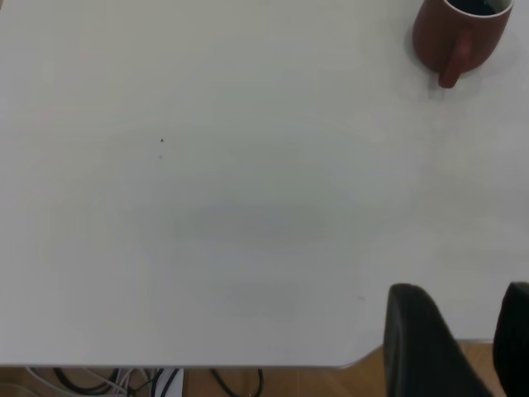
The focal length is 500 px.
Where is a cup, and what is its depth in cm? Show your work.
Position in the image: (464, 33)
Edges: (412, 44), (497, 44)
Size in pixels = 497 − 412 = 85 px
Physical size ≈ 9.0 cm
Distance from the camera = focal length × physical size / size in pixels = 500 × 9.0 / 85 = 52.9 cm
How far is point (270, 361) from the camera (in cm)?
44.1
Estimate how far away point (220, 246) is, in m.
0.483
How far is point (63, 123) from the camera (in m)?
0.539
